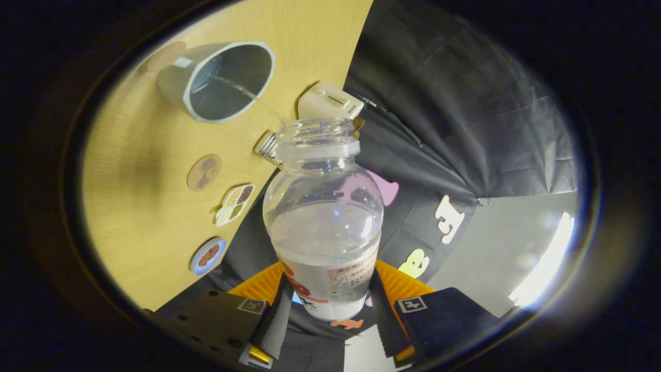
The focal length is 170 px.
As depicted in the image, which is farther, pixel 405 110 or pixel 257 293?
pixel 405 110

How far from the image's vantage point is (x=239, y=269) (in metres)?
0.718

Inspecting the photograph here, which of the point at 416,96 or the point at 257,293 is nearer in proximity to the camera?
the point at 257,293

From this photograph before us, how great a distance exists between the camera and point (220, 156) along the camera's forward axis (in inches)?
10.84

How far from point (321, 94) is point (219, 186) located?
14.75 inches

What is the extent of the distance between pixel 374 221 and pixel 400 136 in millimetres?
976

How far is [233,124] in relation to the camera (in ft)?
0.820

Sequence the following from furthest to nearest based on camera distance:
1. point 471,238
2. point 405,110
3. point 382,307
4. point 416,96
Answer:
point 471,238 > point 405,110 > point 416,96 > point 382,307

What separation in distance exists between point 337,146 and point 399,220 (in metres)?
0.935

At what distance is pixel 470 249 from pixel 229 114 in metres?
1.750

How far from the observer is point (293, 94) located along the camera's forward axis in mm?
356

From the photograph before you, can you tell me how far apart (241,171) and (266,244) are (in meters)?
0.516

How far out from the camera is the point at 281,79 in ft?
0.854

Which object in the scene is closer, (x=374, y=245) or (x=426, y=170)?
(x=374, y=245)

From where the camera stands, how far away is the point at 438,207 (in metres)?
0.965

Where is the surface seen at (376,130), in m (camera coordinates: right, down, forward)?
(0.234, -0.400, 0.872)

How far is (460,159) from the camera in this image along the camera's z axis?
2.664 feet

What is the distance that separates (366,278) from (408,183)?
0.921 metres

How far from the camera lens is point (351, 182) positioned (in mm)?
81

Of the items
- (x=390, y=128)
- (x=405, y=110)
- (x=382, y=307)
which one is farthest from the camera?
(x=390, y=128)

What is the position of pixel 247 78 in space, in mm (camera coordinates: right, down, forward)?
(-81, -122, 105)

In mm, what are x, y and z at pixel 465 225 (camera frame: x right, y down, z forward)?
(1043, 300, 1024)

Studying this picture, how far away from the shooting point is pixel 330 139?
0.075 metres
